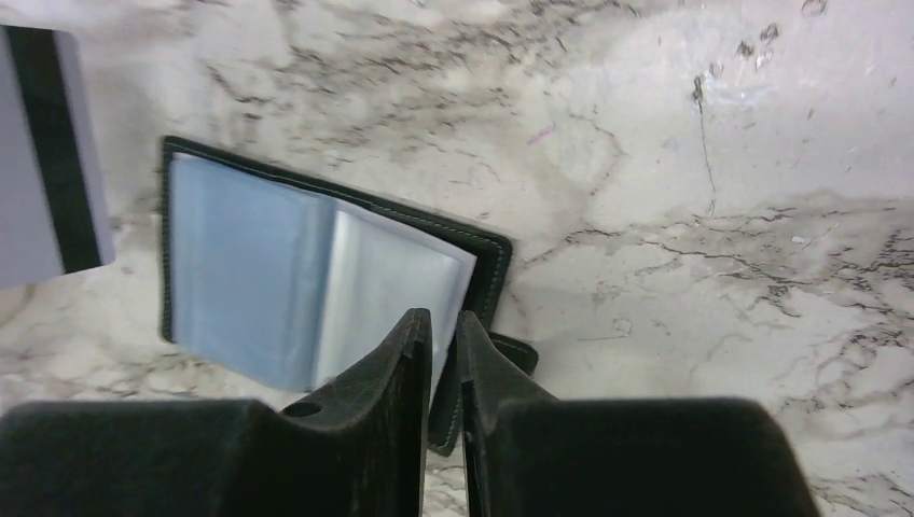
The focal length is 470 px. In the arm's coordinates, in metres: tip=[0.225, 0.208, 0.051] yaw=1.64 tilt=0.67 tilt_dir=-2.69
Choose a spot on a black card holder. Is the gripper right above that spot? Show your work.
Black card holder: pixel (484, 242)
Going straight down, the gripper lands at: (469, 289)
Gap right in the image ≈ 0.005 m
Gap up in the image ≈ 0.018 m
Image right, in the arm's axes = (cos(yaw), sin(yaw)) = (cos(1.64), sin(1.64)) = (-0.069, 0.998)
Image up, in the arm's axes = (-sin(yaw), cos(yaw)) = (-0.998, -0.069)
Move = gap right * image right + gap up * image up = 0.005 * (-0.069, 0.998) + 0.018 * (-0.998, -0.069) = (-0.018, 0.004) m
Target = tip + move = (0.225, 0.208) + (-0.018, 0.004) = (0.207, 0.212) m
Length of the move = sqrt((-0.018)^2 + 0.004^2) = 0.018 m
Lined up (within 0.02 m)? 0.018 < 0.02, so yes
